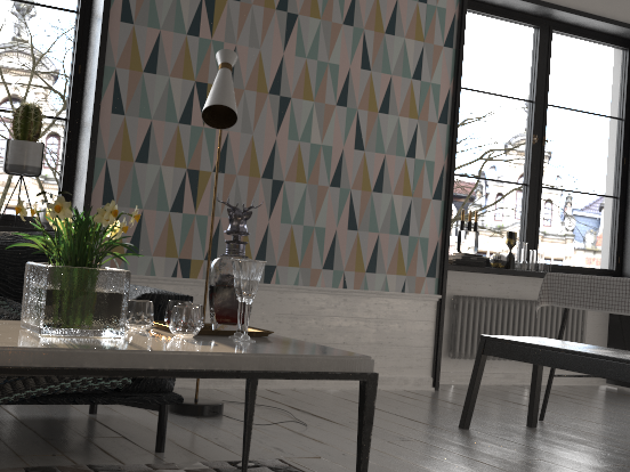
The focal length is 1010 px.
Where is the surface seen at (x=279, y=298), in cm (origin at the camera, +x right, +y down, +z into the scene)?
(-21, 36, 583)

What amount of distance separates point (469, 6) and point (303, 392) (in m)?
2.84

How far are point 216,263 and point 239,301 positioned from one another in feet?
0.58

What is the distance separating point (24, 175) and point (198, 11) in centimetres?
131

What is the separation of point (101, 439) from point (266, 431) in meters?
0.77

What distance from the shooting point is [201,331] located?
9.57 ft

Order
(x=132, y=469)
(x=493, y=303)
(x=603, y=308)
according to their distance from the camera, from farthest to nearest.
(x=493, y=303) > (x=603, y=308) > (x=132, y=469)

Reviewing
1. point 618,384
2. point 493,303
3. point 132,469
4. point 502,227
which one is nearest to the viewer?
point 132,469

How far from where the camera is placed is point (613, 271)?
24.2 ft

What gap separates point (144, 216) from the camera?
17.8 ft

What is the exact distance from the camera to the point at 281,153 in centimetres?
583

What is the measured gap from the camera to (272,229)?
19.1 feet

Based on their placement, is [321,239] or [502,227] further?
[502,227]

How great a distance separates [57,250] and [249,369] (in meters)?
0.60

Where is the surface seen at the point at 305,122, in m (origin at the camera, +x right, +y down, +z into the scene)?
(-0.06, -0.67, 5.90)

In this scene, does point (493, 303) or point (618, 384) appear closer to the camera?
point (493, 303)

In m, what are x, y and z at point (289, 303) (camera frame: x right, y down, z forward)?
(-0.15, 0.39, 5.87)

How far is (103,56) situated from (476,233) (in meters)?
2.73

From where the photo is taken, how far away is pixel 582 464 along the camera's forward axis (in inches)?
164

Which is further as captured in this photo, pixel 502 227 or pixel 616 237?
pixel 502 227

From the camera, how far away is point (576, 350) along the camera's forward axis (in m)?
4.29

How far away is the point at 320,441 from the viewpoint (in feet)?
13.9

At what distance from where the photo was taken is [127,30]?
537 cm
